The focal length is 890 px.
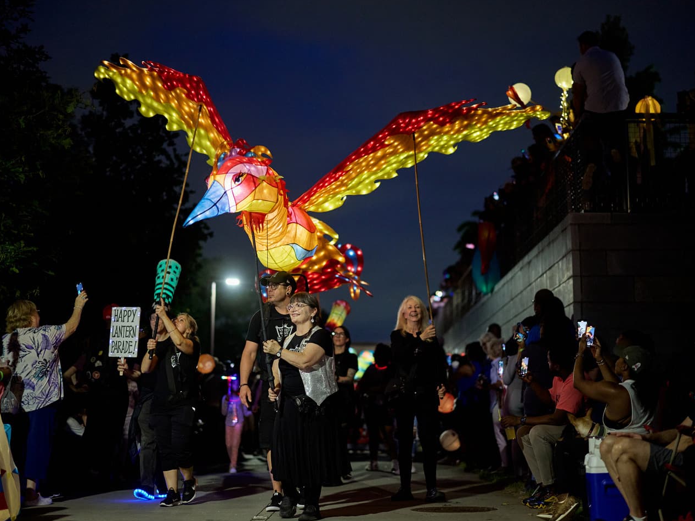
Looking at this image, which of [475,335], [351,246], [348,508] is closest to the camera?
[348,508]

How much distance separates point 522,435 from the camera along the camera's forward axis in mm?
8878

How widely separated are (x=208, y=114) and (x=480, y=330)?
14565mm

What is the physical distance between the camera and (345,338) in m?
13.3

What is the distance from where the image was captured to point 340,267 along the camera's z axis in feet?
41.7

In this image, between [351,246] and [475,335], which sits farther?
[475,335]

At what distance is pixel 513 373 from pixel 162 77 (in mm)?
5452

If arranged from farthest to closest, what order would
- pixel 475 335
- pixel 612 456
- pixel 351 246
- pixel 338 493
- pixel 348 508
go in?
pixel 475 335, pixel 351 246, pixel 338 493, pixel 348 508, pixel 612 456

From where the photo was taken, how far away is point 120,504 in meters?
9.03

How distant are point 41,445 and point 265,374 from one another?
2.37 metres

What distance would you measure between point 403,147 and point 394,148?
125mm

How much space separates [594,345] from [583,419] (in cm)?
109

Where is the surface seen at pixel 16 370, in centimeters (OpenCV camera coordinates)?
(-328, 109, 879)

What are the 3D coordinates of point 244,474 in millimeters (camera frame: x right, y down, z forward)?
(-1510, 3152, 13050)

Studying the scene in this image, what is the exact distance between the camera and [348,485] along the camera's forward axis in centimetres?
1121

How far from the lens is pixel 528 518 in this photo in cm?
762

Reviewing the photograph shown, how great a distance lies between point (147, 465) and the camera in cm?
943

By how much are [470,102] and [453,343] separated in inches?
987

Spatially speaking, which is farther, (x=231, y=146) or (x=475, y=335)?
(x=475, y=335)

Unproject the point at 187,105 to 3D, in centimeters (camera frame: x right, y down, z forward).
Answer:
(-197, -191, 1090)

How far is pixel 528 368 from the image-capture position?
8791mm

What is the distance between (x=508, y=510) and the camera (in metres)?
8.26
